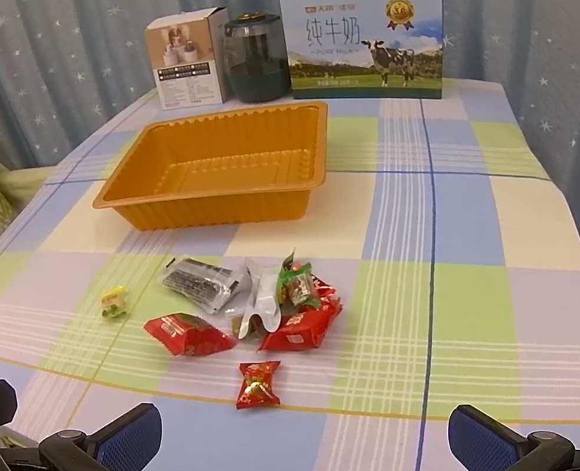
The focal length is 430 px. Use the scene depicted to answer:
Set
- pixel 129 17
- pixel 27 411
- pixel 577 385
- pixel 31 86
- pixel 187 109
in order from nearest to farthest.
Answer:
pixel 577 385 → pixel 27 411 → pixel 187 109 → pixel 129 17 → pixel 31 86

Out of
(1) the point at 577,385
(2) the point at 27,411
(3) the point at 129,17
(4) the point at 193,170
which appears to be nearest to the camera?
(1) the point at 577,385

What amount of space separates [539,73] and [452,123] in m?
0.39

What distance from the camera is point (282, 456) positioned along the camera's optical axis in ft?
0.93

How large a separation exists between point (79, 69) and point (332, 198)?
3.062 ft

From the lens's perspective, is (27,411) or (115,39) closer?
(27,411)

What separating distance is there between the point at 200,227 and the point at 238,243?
0.06 metres

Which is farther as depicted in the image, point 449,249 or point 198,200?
point 198,200

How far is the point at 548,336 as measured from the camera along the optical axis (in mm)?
326

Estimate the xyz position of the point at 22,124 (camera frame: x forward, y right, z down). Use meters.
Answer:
(1.226, -0.871, -0.396)

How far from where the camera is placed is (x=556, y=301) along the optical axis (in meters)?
0.35

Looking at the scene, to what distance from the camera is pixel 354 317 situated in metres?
0.38

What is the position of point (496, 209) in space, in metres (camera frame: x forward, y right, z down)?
(0.473, 0.238, -0.037)

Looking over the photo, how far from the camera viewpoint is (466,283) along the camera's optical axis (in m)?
0.39

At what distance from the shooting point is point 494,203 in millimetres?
481

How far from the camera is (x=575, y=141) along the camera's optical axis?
0.87 metres

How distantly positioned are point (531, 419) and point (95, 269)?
1.561 ft

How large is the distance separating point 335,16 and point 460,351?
23.40 inches

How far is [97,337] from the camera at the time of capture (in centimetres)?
40.0

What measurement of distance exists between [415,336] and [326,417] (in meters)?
0.10

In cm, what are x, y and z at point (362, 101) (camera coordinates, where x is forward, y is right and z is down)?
(75.5, 12.5, -24.2)

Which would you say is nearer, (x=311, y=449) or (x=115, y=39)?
(x=311, y=449)

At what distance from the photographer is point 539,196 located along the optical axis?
1.581 ft
